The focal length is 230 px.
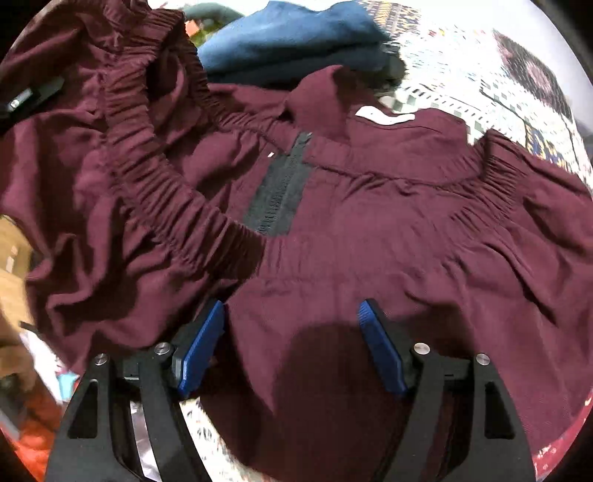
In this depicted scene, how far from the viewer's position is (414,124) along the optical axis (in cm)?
16.5

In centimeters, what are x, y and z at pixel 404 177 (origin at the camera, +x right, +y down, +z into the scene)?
(9.0, -5.3, 15.7)

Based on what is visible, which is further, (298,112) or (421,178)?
(298,112)

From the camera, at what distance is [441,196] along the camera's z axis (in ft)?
0.472

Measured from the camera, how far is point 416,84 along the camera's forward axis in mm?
190

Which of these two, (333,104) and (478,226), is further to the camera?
(333,104)

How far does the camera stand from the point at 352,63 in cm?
17.1

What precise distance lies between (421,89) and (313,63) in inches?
5.11

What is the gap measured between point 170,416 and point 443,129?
24.8 centimetres

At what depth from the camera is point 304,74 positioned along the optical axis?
19.5 centimetres

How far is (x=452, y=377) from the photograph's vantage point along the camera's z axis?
5.3 centimetres

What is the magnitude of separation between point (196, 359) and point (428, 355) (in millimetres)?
83

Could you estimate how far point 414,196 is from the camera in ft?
0.494

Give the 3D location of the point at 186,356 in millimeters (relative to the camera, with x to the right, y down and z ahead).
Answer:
(-36, 39, 68)

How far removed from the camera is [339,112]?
0.638 ft

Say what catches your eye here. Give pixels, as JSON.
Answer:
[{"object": "patterned bedcover", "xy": [463, 96]}]

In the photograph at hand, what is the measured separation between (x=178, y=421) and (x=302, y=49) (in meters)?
0.268

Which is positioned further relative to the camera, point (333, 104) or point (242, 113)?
point (242, 113)
